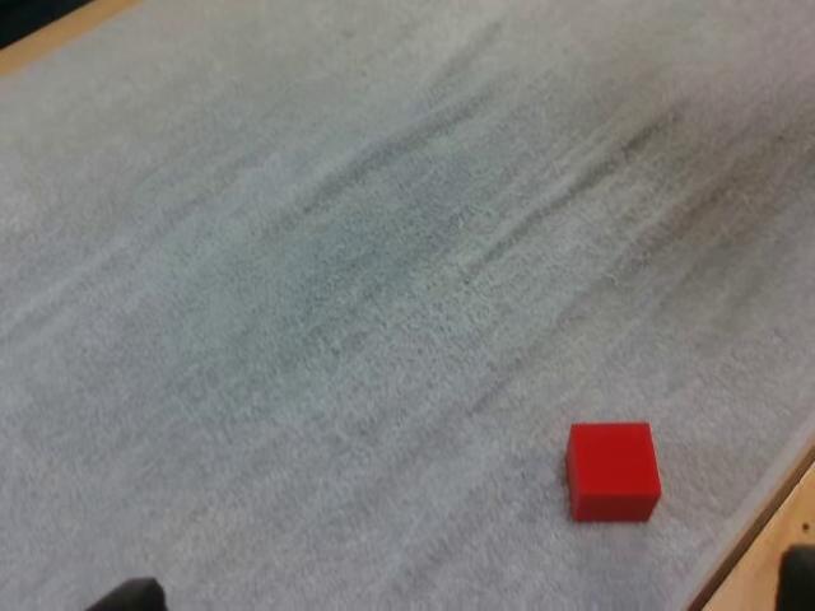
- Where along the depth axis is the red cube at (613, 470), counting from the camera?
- 36.8 centimetres.
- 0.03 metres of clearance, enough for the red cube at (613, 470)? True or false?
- False.
